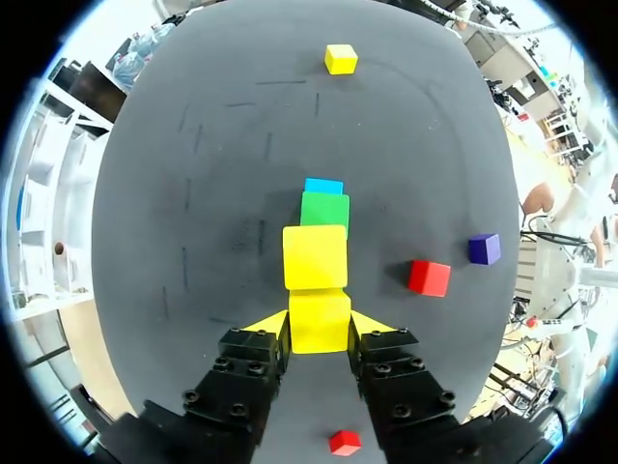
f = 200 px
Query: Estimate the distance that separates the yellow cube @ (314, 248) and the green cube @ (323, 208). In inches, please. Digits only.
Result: 1.5
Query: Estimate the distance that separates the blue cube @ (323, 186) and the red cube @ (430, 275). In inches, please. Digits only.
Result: 4.8
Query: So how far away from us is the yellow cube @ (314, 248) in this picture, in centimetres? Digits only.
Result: 9.7
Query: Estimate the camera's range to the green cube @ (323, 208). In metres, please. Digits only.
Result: 0.126
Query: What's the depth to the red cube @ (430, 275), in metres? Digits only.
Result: 0.161
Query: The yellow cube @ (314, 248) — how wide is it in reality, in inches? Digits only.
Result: 1.2
